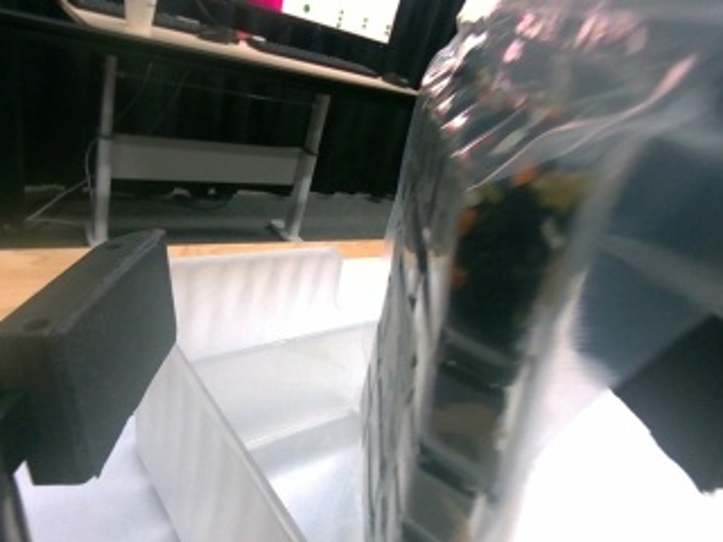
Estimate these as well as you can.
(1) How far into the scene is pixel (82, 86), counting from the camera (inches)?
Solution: 71.3
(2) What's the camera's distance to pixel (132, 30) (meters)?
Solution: 1.090
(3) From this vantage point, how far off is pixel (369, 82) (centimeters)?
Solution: 140.3
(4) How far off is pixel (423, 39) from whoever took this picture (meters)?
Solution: 2.445
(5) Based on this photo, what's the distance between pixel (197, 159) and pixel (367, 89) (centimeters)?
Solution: 76.8
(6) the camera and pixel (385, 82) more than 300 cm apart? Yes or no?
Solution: no
